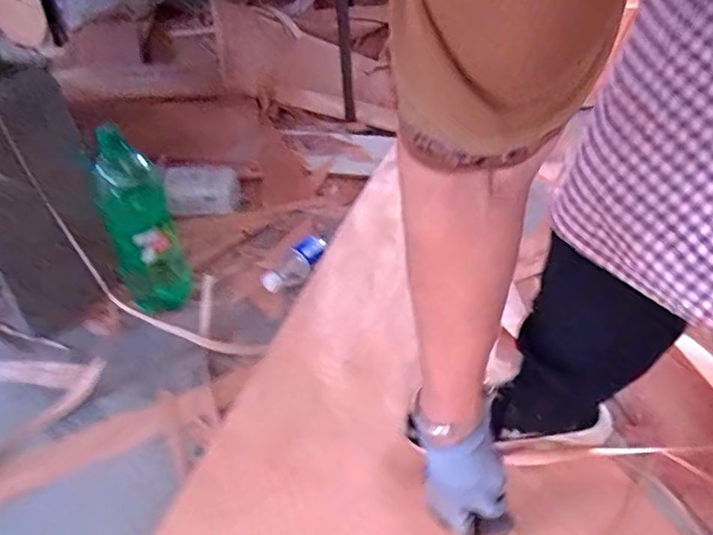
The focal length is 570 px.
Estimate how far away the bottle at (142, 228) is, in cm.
89.3
